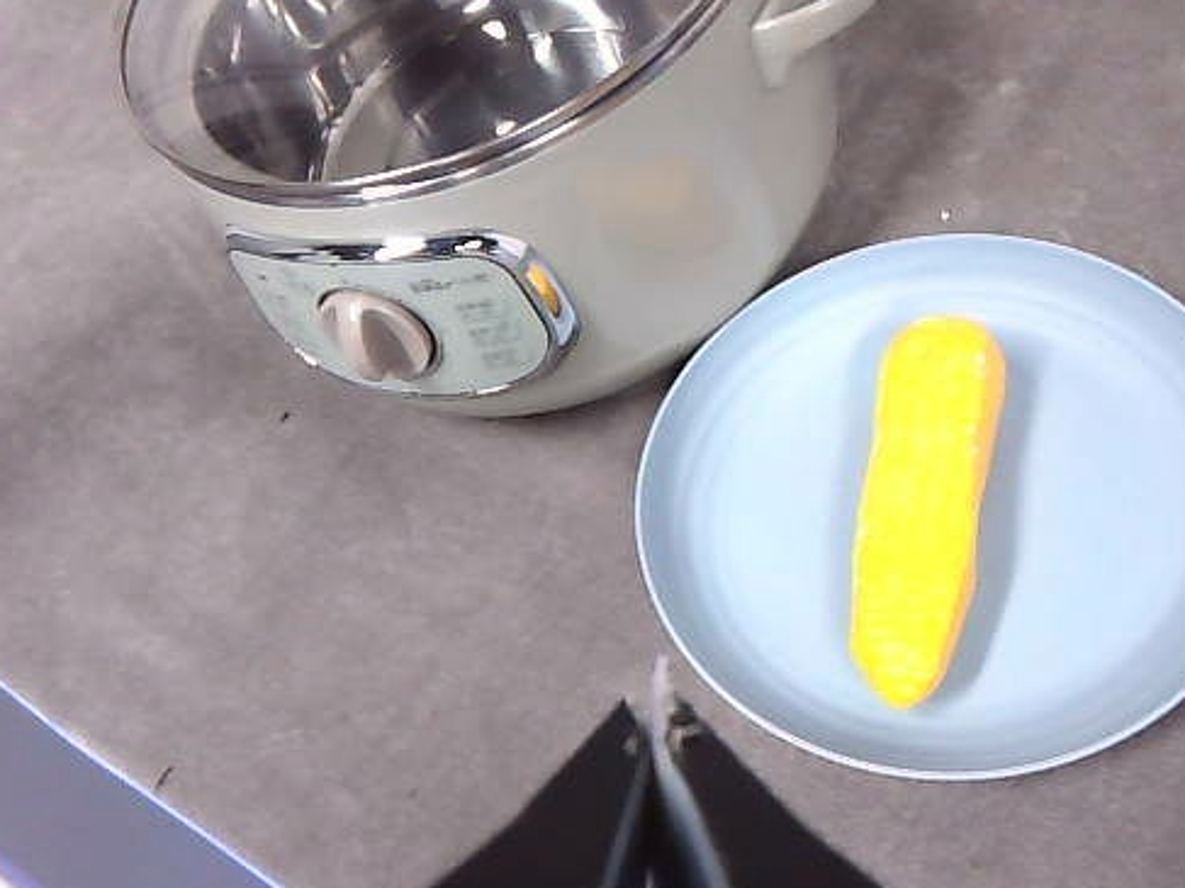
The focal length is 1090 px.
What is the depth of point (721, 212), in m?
0.373
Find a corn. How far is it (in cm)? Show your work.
Pixel: (928, 514)
Opposite edges: (894, 709), (950, 316)
Apparent size = sqrt((950 - 894)^2 + (709 - 316)^2) = 397 px
True size: about 13.1 cm
Depth = focal length * true size / apparent size = 1090 * 13.1 / 397 = 36.0 cm
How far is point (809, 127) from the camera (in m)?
0.392
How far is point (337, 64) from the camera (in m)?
0.451
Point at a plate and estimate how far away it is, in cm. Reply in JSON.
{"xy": [1147, 397], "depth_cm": 36.9}
